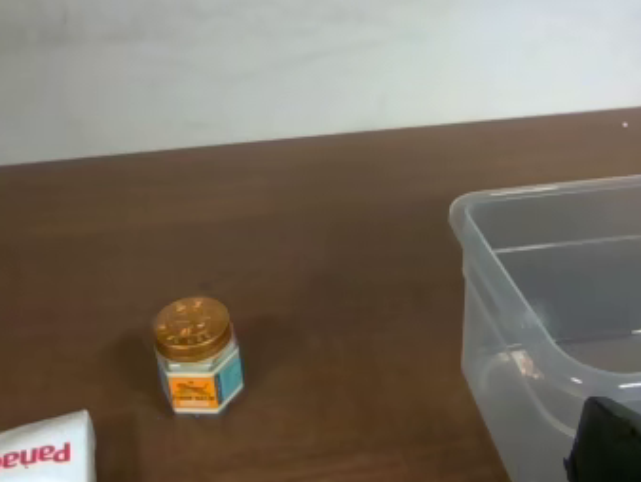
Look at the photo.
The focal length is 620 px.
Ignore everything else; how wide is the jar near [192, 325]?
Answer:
Width-wise, the jar near [192, 325] comes in at 3.9 centimeters.
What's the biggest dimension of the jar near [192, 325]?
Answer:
The longest side of the jar near [192, 325] is approximately 5.8 centimeters.
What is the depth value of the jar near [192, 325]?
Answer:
The distance from the camera to the jar near [192, 325] is 29.9 centimeters.
